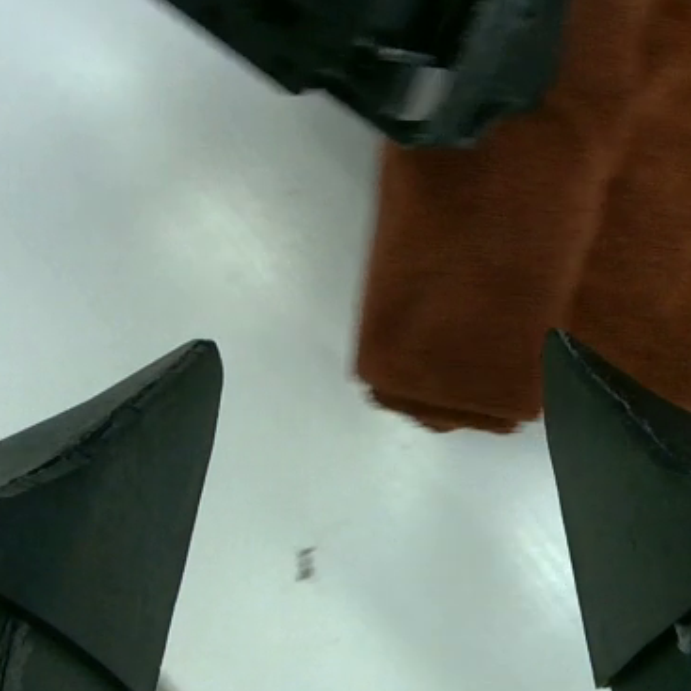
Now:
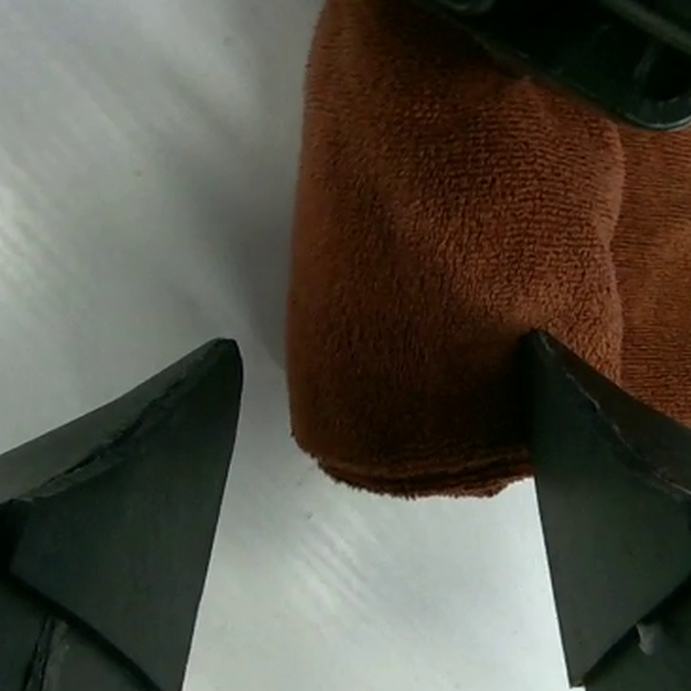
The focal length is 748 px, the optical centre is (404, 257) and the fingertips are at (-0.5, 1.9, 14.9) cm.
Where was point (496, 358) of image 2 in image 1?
[516, 346]
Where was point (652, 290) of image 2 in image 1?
[679, 289]
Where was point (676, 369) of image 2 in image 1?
out of view
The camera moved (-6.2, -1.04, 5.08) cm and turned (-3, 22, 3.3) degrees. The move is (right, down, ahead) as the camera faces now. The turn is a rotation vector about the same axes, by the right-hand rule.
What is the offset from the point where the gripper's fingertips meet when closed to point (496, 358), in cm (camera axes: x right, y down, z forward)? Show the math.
Same point in image 1: (516, 346)
Lens distortion: small
With the camera's turn undone = (516, 346) rotated by (3, -22, -3.3) degrees = (229, 309)
Disparity in x = 229 - 496 = -267 px
Pixels from centre = 229 - 404 = -175 px
Depth = (focal length × move right - pixels from centre × move ahead) / disparity = (748 × (-6.2) - (-175) × 5.08) / (-267) = (-4637.6 - (-889)) / (-267) = -3748.6 / (-267) = 14.0 cm
Right of the camera = (x - centre x) × depth / focal length = (496 - 404) × 14.0 / 748 = 1.7 cm
Down from the camera = (y - centre y) × depth / focal length = (358 - 257) × 14.0 / 748 = 1.9 cm
From the fingertips = (right, down, depth) - fingertips = (1.7, 1.9, 14.0) - (-0.5, 1.9, 14.9) = (2.2, 0.0, -0.9) cm
Between the fingers? maybe
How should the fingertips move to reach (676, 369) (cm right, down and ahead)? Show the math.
Same point in image 1: out of view, so can't triangulate
Estimated depth ≈ 18.2 cm
Right of the camera = (x - centre x) × depth / focal length = (676 - 404) × 18.2 / 748 = 6.6 cm
Down from the camera = (y - centre y) × depth / focal length = (369 - 257) × 18.2 / 748 = 2.7 cm
From the fingertips = (right, down, depth) - fingertips = (6.6, 2.7, 18.2) - (-0.5, 1.9, 14.9) = (7.1, 0.8, 3.3) cm
Between the fingers? no
